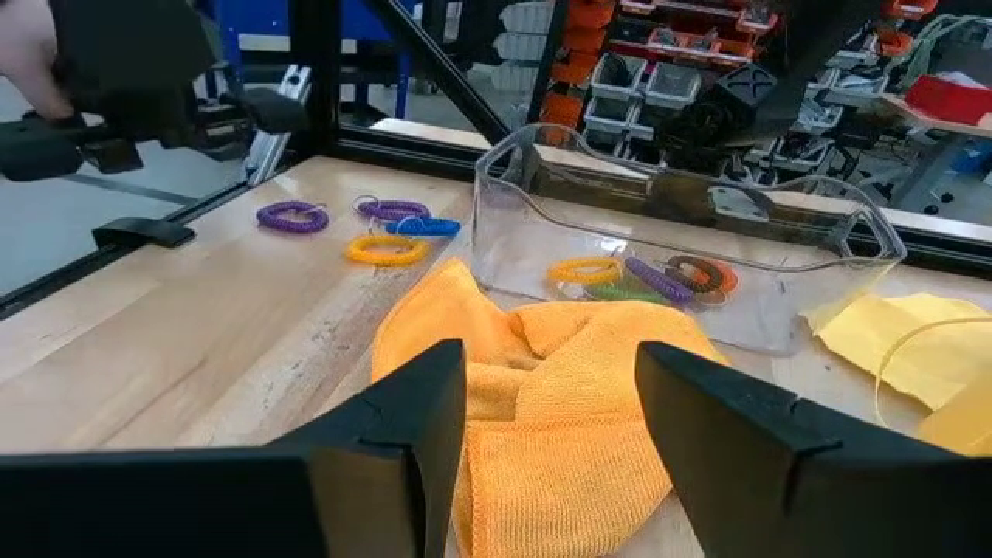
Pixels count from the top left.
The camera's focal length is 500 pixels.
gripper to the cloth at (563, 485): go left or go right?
right

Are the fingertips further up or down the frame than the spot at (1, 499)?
up

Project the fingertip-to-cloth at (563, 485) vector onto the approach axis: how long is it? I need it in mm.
roughly 87 millimetres

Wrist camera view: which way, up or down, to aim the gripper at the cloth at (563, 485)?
down

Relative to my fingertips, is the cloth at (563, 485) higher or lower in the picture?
lower

